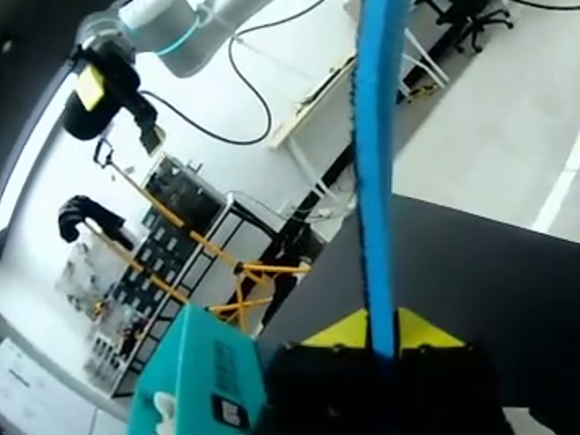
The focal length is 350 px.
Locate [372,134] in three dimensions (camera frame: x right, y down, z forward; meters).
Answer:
(0.018, -0.018, 0.072)

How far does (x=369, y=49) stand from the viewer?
0.217 feet

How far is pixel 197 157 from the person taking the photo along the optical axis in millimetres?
3039

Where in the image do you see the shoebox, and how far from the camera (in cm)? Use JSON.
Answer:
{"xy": [184, 426], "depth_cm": 33.5}

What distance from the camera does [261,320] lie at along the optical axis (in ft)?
8.73

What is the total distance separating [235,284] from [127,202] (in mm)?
1260

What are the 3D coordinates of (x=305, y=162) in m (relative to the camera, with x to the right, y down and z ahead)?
(0.131, -0.484, 2.994)

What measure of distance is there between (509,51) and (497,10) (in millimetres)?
841

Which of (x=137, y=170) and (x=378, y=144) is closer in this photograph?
(x=378, y=144)

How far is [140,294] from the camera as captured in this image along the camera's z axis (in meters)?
2.69

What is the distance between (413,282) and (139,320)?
2992 millimetres

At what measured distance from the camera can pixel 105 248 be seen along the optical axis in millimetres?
2850

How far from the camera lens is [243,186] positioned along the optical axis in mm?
3171

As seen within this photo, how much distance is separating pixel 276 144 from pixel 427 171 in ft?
4.00

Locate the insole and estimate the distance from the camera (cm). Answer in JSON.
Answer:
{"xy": [375, 132], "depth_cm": 7.2}

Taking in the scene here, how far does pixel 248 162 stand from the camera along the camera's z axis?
3129mm

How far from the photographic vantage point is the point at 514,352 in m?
0.23

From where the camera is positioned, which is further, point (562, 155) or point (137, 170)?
point (137, 170)

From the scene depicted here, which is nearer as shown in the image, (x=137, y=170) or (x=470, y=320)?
(x=470, y=320)
